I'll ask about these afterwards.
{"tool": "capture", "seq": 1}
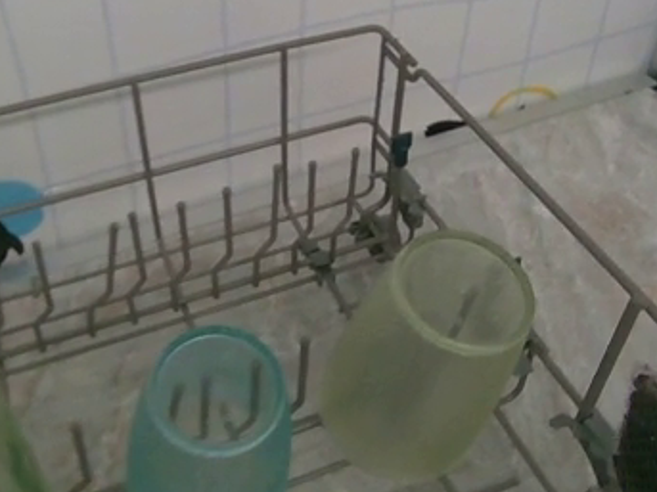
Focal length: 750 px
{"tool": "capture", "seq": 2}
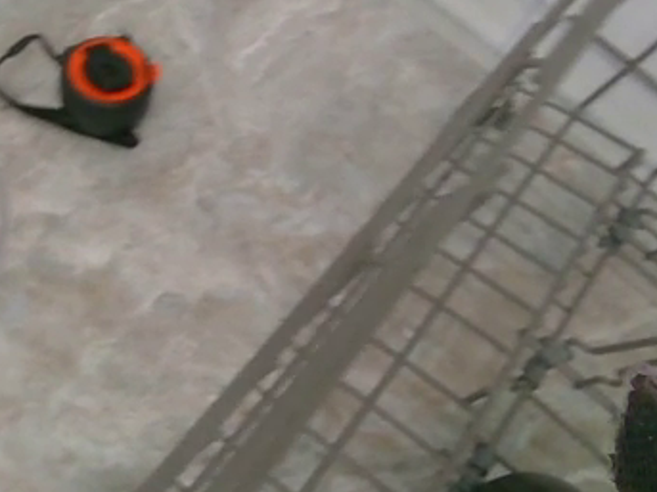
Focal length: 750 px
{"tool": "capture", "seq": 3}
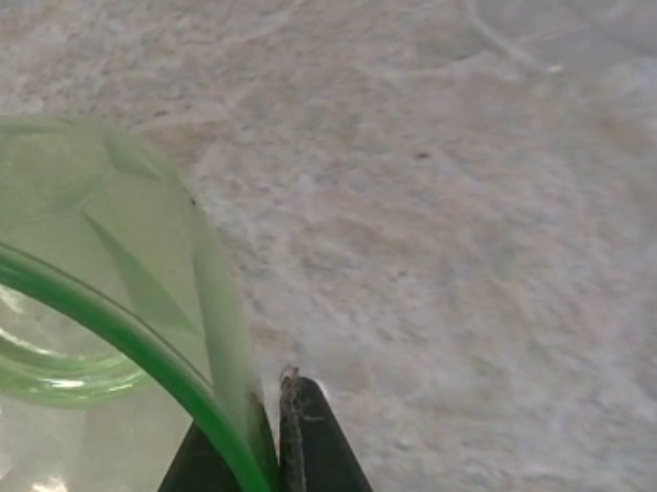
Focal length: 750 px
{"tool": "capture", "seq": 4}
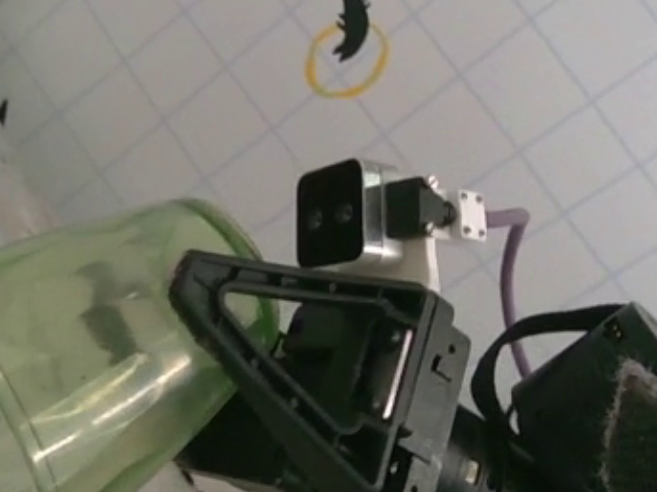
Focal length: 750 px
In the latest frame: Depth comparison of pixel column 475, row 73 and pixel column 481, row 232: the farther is pixel column 475, row 73.
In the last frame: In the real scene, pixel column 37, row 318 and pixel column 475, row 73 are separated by 542 millimetres, point to point.
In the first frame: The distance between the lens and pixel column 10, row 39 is 435 millimetres.
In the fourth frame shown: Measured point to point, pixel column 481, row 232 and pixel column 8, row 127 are 609 millimetres apart.
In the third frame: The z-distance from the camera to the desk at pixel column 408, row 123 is 213 millimetres.
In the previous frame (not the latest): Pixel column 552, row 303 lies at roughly 223 millimetres from the camera.
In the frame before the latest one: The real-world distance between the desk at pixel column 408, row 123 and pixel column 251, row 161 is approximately 46 millimetres.
